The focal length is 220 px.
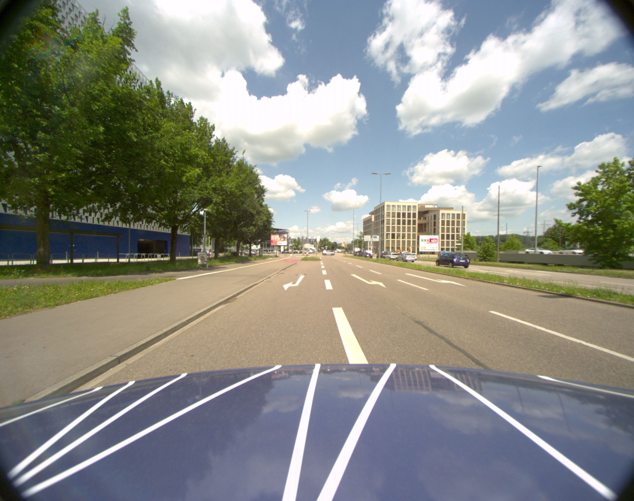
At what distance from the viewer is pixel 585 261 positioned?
26526 millimetres

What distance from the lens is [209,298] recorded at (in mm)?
7568

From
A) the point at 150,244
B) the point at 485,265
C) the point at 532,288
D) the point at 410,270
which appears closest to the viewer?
the point at 532,288

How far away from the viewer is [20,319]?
473cm

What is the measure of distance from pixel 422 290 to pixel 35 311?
1159 centimetres

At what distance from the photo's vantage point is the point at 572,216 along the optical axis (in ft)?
73.7

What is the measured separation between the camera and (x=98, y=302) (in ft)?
21.2

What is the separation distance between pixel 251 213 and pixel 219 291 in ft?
92.4

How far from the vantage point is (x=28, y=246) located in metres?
20.5

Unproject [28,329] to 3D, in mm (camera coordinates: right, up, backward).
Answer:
(-5669, -1491, -4363)

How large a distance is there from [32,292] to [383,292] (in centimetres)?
1125

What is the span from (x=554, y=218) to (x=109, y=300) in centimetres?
3410

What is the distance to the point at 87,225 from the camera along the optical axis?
85.5 ft

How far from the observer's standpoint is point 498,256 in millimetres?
32411

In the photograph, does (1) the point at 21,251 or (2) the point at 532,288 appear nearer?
(2) the point at 532,288

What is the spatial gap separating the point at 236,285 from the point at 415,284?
8.43 metres

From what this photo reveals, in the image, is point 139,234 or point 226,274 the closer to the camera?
point 226,274

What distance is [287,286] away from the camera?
1064 centimetres

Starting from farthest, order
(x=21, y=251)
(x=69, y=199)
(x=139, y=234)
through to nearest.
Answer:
(x=139, y=234) → (x=21, y=251) → (x=69, y=199)

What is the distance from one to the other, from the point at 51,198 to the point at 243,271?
10902 millimetres

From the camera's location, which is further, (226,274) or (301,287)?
(226,274)

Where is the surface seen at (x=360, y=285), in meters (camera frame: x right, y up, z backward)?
(1.99, -1.52, -10.55)

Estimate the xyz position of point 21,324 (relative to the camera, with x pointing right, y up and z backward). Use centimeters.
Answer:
(-606, -146, -454)
